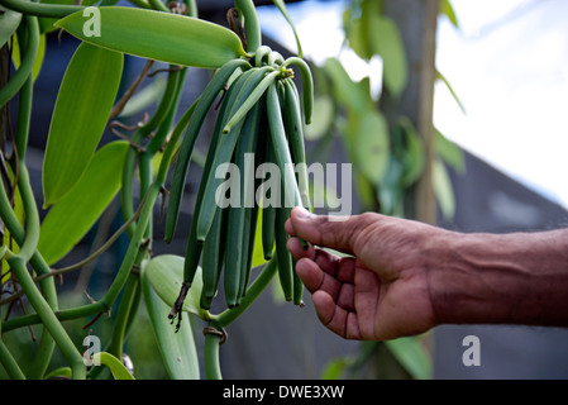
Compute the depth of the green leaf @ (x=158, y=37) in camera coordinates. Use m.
0.721m
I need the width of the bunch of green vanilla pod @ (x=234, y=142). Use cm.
9.3cm
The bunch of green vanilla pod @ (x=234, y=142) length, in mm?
190mm
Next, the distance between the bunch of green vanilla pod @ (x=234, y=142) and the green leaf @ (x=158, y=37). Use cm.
10.8cm
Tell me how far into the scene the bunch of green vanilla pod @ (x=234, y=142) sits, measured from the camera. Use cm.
67.8cm
